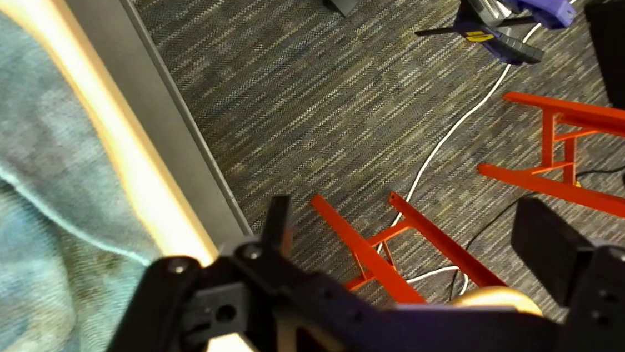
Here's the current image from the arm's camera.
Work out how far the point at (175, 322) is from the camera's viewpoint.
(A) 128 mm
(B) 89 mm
B
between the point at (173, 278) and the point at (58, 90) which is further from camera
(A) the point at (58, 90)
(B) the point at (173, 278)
A
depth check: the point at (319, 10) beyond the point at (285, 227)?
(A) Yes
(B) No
A
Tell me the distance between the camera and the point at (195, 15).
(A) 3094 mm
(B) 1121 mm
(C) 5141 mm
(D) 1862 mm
B
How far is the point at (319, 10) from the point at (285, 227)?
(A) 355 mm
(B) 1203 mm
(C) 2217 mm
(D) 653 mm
B
